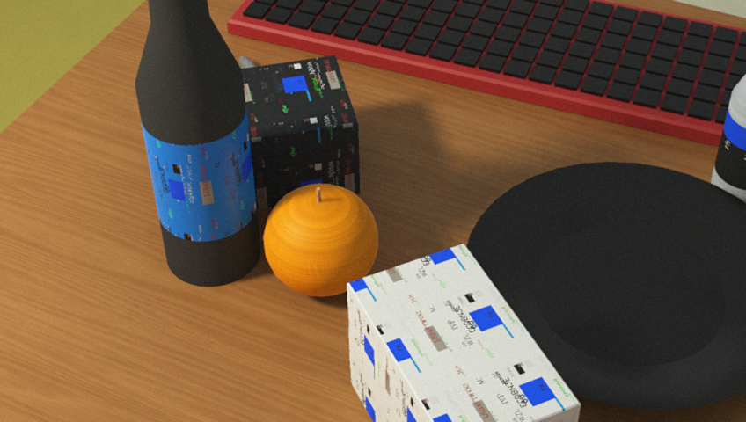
Tell me the distance from the viewpoint to the point at (x=202, y=119). In centimetres, please. A rough figure will do.
67 centimetres

Range to the plate at pixel (x=625, y=280) (centimetres)? A rough figure will do.
76 centimetres

How far is the point at (x=259, y=120) from me, looking through this camera (centimetres)? A rough figure will do.
78 centimetres

what depth is the point at (x=540, y=292) at
In centimetres, please. A rough figure will do.
75 centimetres

Which object, the point at (x=668, y=256) or the point at (x=127, y=103), has more distance to the camera?
the point at (x=127, y=103)

What's the distance to the point at (x=539, y=227) from the camera position (centimetres)? A rough figure will do.
78 centimetres

Please tell me the depth of the point at (x=735, y=201) as seen from the camera. In centimetres, please. A rough figure will do.
78 centimetres

